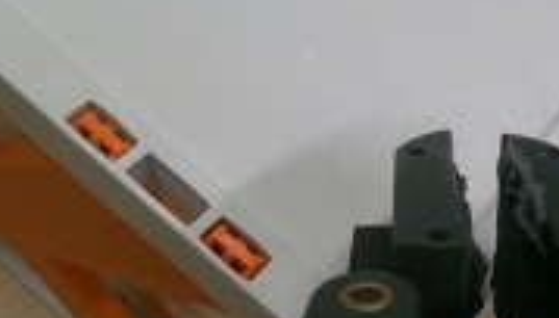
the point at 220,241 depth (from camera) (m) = 0.102
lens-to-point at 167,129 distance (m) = 0.110
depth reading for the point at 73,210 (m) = 0.136
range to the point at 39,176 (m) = 0.132
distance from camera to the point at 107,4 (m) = 0.120
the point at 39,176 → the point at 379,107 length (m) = 0.064
